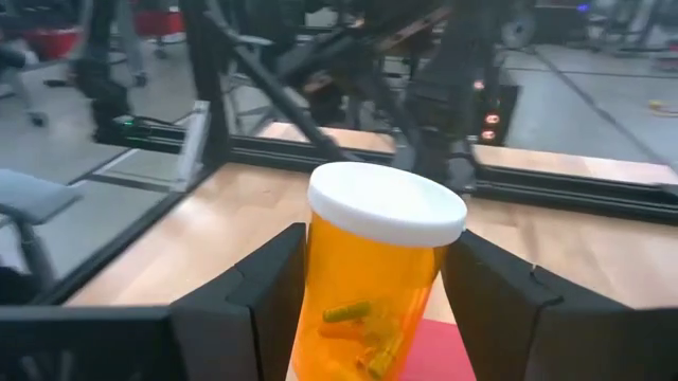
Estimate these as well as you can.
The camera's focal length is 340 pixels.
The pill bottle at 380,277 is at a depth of 0.087 m.
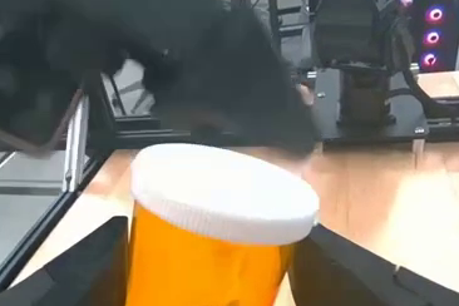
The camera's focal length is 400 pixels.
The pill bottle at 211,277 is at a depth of 0.086 m.
